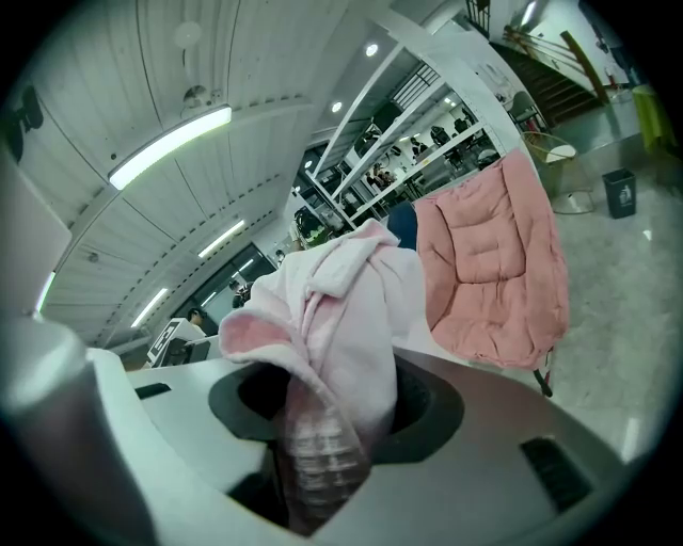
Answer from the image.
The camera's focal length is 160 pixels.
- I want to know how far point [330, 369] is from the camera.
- 2.6 in
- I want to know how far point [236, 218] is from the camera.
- 129.6 in
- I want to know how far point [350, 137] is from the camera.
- 67.2 in
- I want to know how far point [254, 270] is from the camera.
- 166.5 in
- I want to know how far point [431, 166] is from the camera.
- 77.0 in
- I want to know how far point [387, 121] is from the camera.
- 43.6 in
